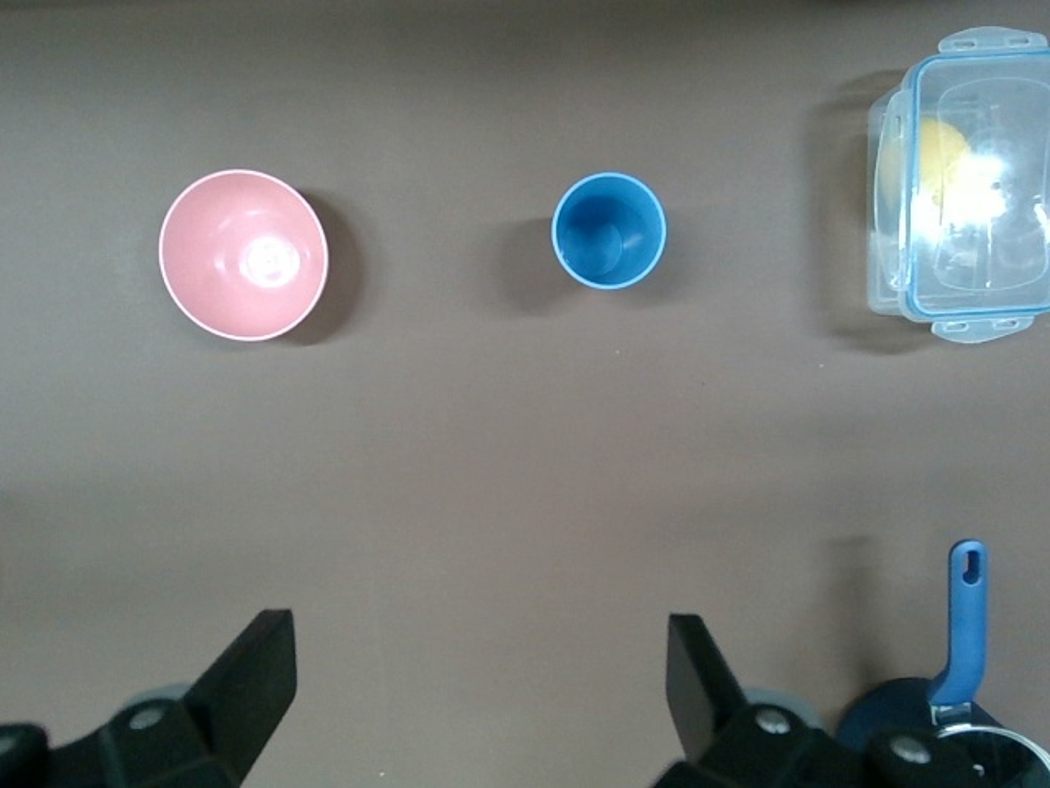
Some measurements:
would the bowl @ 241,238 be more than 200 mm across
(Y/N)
N

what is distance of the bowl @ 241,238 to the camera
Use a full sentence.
The camera is separated from the bowl @ 241,238 by 54.7 cm.

